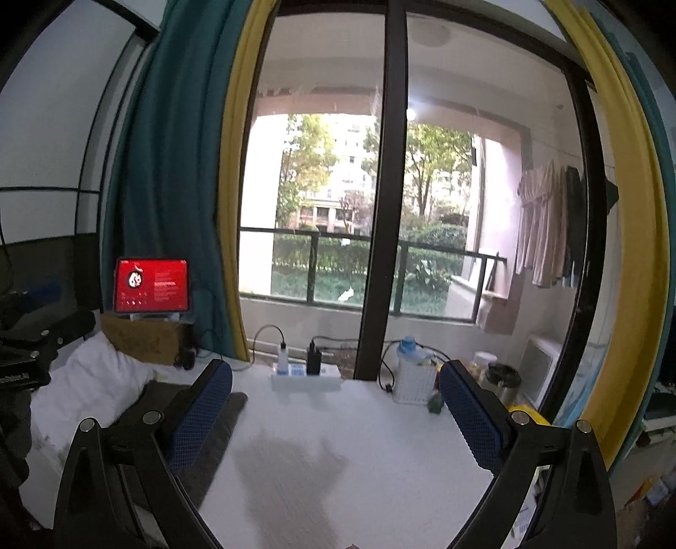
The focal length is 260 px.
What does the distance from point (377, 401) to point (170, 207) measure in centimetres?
82.6

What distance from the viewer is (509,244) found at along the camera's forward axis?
70.95 inches

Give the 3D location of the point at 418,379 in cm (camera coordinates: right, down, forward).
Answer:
(20.4, 22.4, 59.0)

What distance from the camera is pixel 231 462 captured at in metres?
0.364

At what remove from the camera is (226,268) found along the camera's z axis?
63.5 centimetres

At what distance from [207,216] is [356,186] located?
1.524 feet

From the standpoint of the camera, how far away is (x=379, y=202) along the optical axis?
66.0cm

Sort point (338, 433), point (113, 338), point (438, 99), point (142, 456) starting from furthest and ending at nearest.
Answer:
point (438, 99), point (113, 338), point (338, 433), point (142, 456)

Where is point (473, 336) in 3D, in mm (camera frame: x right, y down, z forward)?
(1216, 419, 2031)

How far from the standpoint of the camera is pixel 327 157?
758mm

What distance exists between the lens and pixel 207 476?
310mm

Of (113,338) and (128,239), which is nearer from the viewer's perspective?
(113,338)

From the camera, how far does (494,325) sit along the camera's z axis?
1.996m

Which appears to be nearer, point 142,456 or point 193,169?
point 142,456

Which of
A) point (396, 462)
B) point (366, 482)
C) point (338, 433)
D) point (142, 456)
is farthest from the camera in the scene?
point (338, 433)

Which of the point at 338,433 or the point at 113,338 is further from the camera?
the point at 113,338

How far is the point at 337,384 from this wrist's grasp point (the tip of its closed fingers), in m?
0.601

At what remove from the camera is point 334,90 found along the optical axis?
675mm

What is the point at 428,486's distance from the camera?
13.31 inches

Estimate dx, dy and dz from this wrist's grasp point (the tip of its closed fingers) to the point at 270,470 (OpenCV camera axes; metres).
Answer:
(-0.114, 0.282, 0.235)

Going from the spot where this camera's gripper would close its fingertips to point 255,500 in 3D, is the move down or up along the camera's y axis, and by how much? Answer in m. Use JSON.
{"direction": "down", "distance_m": 0.295}

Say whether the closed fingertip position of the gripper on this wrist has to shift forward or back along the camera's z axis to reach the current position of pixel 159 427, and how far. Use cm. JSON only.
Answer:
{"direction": "back", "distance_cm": 7.1}

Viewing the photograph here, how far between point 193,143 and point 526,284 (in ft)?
8.117

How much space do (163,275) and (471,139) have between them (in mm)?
1872

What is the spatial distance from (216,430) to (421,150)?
5.346 feet

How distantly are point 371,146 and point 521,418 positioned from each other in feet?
2.782

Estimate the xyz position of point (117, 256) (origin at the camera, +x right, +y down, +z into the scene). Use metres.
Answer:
(-0.709, -0.104, 0.627)
